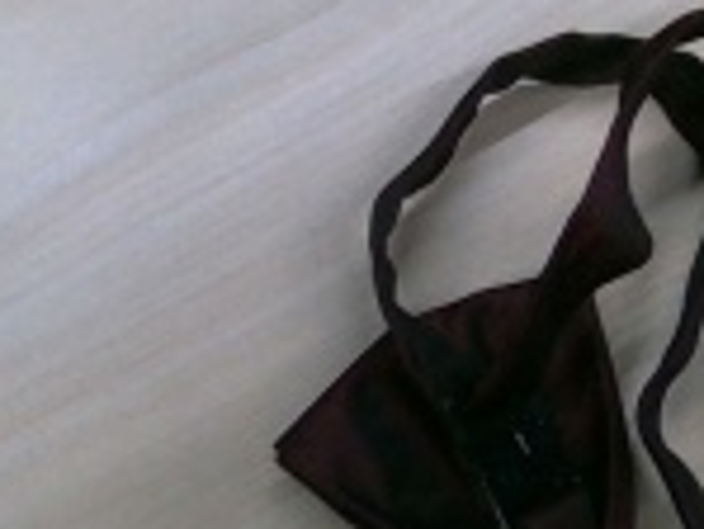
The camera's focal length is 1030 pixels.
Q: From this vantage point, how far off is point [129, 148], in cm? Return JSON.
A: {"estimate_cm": 18}
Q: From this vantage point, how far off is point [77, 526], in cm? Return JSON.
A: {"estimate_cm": 17}
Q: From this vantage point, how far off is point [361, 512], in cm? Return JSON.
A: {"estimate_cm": 16}
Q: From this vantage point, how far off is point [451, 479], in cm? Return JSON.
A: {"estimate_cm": 16}
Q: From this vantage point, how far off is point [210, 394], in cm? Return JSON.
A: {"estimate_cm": 18}
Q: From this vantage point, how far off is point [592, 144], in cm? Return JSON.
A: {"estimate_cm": 19}
